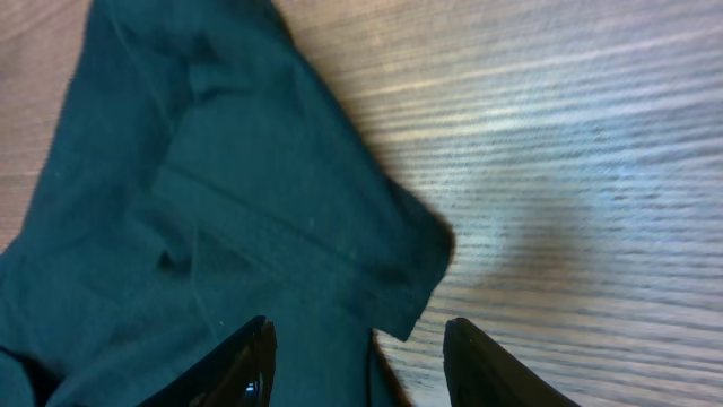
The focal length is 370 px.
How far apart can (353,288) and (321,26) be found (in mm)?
125

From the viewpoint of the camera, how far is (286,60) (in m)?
0.156

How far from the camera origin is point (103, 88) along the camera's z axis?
7.73 inches

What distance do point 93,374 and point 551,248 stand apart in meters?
0.245

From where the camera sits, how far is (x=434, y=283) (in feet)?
0.475

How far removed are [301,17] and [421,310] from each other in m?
0.151

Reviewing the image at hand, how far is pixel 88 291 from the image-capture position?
215 millimetres

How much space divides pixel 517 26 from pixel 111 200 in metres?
0.221

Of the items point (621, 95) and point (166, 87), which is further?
point (166, 87)

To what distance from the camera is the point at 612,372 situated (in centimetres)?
11.8

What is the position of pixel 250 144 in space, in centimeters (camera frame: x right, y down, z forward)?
(-5.0, -2.7, 17.1)

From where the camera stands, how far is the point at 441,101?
0.149 metres

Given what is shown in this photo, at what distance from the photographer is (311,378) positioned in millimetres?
160

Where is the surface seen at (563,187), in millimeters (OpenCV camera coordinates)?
(72, -5, 129)

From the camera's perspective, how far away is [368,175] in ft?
0.480

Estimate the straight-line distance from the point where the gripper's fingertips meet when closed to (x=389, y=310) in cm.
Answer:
5.7

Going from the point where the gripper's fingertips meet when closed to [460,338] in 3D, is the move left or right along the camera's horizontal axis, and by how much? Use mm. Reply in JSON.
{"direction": "right", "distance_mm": 23}

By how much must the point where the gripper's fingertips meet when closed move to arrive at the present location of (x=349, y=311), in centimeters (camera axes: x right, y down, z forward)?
(-0.3, 1.1, 5.8)

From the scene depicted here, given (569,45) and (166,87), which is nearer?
(569,45)

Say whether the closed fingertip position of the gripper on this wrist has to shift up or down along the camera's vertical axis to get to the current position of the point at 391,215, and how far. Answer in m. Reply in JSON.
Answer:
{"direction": "up", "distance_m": 0.030}

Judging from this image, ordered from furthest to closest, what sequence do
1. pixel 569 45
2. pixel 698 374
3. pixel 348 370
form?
pixel 348 370 → pixel 569 45 → pixel 698 374

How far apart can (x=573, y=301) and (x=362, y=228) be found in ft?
0.261

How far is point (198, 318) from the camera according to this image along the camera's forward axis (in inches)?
7.18

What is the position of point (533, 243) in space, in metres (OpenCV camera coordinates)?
(0.063, 0.015, 0.131)

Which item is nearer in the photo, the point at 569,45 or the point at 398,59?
the point at 569,45

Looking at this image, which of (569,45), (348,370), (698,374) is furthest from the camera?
(348,370)

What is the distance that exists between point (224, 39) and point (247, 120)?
0.125 ft
